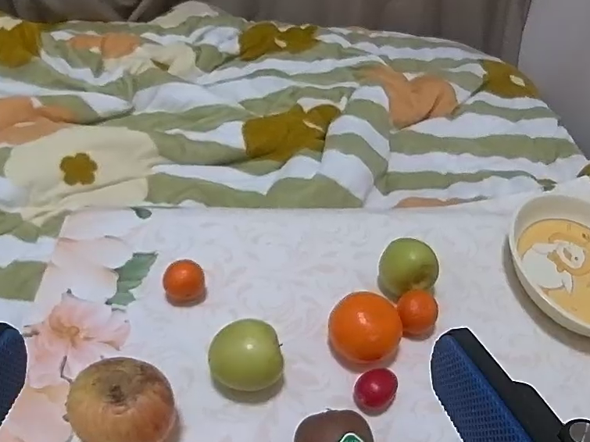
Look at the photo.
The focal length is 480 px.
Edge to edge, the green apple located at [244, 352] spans 2 inches.
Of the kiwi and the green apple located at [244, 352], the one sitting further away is the green apple.
